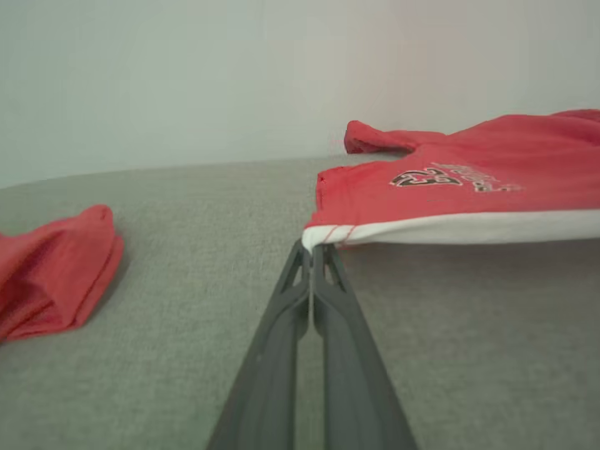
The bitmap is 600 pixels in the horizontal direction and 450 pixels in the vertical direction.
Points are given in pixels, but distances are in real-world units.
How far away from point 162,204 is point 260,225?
0.280 ft

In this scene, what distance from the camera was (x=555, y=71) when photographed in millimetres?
413

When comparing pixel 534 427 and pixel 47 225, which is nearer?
pixel 534 427

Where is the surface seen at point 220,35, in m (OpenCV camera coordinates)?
(-0.095, -0.226, 0.368)

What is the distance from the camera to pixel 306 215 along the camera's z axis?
20.3 cm

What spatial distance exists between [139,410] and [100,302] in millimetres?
66

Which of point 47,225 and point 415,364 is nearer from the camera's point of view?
point 415,364

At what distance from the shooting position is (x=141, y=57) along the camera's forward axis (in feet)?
1.228

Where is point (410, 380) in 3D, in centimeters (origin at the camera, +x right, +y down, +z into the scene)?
(4.3, 6.0, 11.1)

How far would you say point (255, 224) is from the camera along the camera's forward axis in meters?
0.198

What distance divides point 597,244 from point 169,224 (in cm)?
26.1

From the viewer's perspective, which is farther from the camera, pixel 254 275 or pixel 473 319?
pixel 254 275

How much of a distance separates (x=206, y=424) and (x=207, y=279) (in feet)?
0.235

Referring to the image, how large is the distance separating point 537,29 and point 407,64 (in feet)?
0.584

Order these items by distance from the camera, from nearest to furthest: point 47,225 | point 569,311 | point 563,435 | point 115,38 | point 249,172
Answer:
point 563,435 → point 569,311 → point 47,225 → point 249,172 → point 115,38

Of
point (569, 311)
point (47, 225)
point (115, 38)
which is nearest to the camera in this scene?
point (569, 311)

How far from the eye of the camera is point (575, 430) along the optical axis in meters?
0.093

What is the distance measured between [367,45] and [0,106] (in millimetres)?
482

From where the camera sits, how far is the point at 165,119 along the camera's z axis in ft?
1.364

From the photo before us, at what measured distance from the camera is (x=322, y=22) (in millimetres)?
368

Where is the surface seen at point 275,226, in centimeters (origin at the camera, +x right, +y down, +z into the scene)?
(-1.6, 0.1, 19.4)

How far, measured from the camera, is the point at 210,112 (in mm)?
414

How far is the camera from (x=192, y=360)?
0.405 feet
